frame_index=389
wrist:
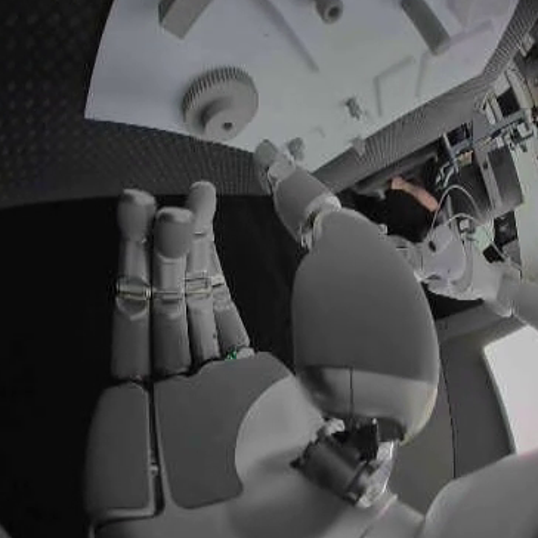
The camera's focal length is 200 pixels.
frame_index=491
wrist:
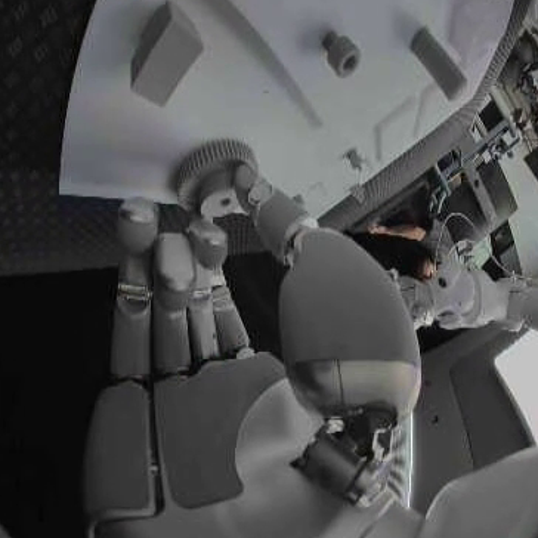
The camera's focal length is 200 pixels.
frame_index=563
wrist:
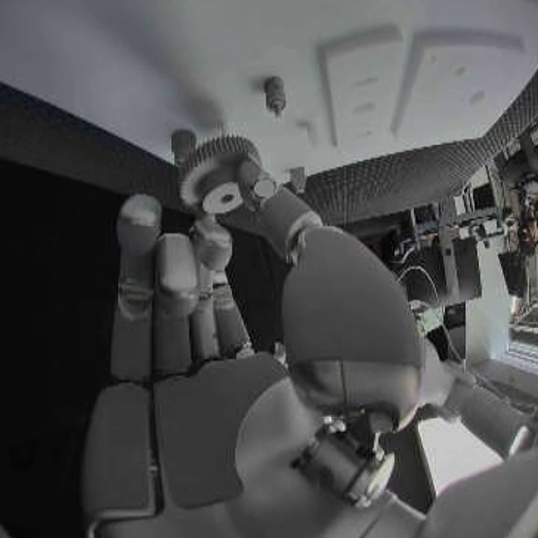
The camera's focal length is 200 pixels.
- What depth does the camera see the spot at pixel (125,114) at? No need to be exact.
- 10cm
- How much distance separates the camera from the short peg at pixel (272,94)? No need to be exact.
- 11cm
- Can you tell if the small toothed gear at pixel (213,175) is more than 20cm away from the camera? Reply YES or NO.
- NO
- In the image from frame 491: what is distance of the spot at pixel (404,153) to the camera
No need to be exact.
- 29cm
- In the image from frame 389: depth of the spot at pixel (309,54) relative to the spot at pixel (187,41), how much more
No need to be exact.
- 4cm
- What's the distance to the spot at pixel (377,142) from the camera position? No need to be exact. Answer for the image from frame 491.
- 20cm
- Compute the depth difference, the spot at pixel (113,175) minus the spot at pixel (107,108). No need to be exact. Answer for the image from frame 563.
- 9cm
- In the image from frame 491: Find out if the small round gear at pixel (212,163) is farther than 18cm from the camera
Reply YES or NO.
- NO
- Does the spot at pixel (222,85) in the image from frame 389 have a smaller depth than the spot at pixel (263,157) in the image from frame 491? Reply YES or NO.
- YES
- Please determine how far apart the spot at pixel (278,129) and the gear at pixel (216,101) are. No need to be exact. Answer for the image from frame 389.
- 11cm
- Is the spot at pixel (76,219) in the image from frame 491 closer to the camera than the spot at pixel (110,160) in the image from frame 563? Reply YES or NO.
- YES
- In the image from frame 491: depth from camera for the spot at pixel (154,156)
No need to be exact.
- 9cm
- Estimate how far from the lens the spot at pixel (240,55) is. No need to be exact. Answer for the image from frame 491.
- 7cm
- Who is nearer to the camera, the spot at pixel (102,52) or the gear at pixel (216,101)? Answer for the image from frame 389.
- the spot at pixel (102,52)
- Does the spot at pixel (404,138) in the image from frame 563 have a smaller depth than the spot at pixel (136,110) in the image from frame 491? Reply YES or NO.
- NO
